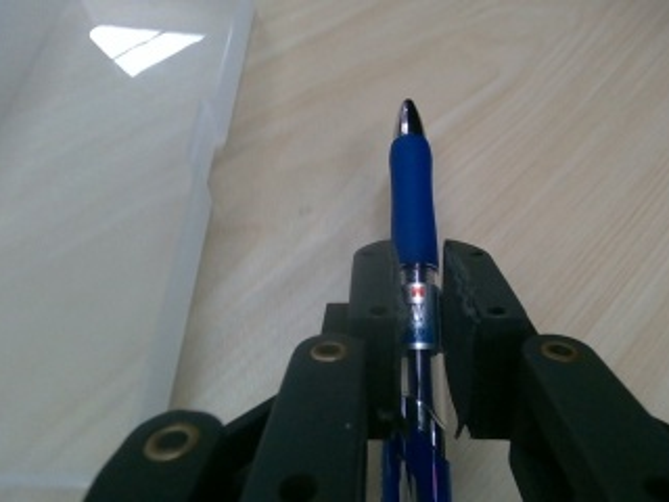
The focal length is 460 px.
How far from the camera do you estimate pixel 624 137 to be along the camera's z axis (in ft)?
0.531

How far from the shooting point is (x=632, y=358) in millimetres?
123

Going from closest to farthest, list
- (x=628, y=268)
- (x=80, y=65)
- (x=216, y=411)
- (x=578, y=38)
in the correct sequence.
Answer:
(x=216, y=411)
(x=628, y=268)
(x=80, y=65)
(x=578, y=38)

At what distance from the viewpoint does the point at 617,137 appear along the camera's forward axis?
16.2 centimetres

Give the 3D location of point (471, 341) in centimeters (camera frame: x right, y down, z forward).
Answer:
(2.3, 1.5, 7.4)

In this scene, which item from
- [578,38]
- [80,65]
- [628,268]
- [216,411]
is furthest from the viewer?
[578,38]

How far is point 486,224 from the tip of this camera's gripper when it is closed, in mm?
44

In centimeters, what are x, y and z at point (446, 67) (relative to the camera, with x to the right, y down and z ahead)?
(4.4, -7.1, 17.3)

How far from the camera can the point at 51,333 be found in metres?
0.120

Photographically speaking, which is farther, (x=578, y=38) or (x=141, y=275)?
(x=578, y=38)

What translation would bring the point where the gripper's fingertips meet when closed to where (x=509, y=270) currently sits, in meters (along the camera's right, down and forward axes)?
(0.033, -0.002, 0.021)

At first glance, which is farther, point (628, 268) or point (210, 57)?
point (210, 57)

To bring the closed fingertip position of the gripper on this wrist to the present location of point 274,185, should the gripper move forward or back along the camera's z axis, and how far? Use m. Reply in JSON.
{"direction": "forward", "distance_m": 0.032}

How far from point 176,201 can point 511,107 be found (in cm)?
12.3

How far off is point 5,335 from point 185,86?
0.093 metres

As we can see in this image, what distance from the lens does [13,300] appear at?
12.4cm

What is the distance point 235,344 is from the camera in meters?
0.121

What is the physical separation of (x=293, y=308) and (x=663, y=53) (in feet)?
0.644

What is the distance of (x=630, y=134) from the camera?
162 millimetres

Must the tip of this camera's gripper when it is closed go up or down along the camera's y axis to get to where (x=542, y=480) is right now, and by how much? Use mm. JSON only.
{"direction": "down", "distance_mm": 26}

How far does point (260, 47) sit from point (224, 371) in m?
0.120

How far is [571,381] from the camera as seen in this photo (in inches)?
2.37

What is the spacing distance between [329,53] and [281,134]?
44mm

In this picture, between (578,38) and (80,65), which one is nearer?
(80,65)

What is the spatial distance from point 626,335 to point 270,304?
103mm

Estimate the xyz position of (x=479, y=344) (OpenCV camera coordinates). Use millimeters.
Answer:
(24, 15, 73)

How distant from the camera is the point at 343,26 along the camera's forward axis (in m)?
0.181
